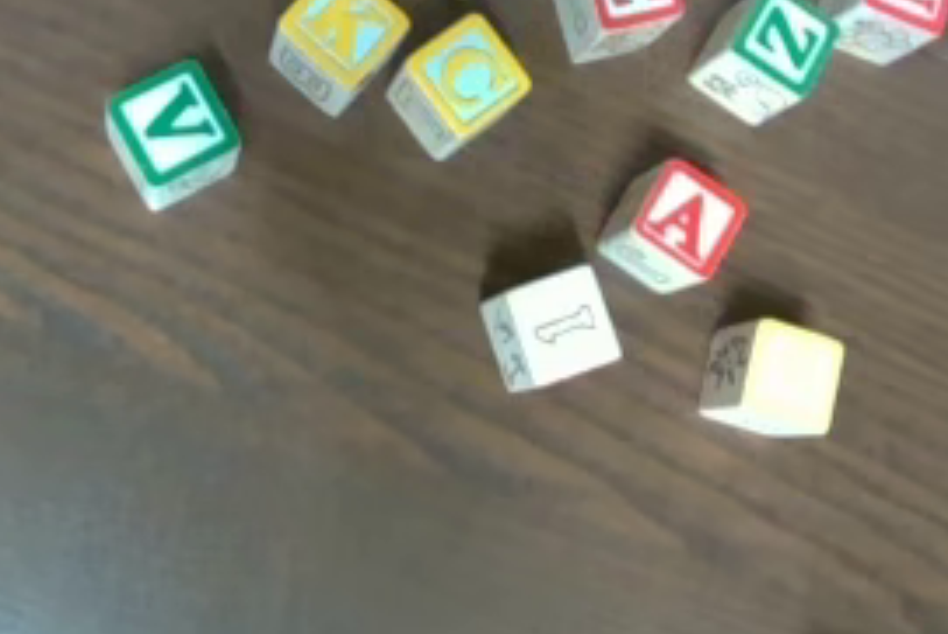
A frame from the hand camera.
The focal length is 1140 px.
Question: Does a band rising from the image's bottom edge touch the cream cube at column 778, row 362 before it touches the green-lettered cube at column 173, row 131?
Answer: yes

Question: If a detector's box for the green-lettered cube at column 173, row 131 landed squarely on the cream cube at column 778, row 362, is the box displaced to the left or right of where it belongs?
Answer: right

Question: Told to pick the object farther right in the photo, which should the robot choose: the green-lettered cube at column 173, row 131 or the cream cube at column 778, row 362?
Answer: the cream cube

